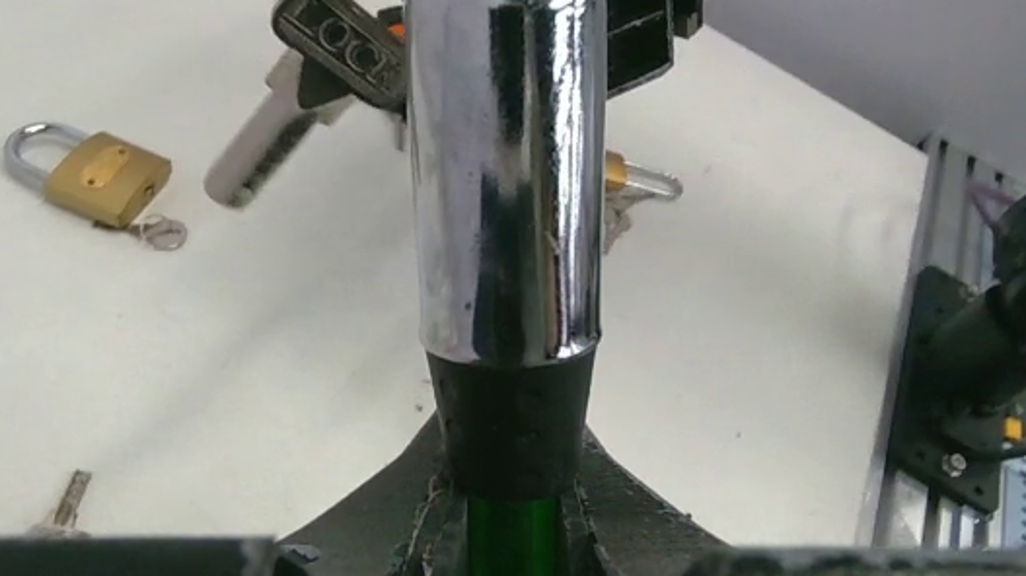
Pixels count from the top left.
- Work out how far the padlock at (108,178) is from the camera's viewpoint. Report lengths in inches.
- About 14.8 inches.
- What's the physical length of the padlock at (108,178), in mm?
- About 75 millimeters.
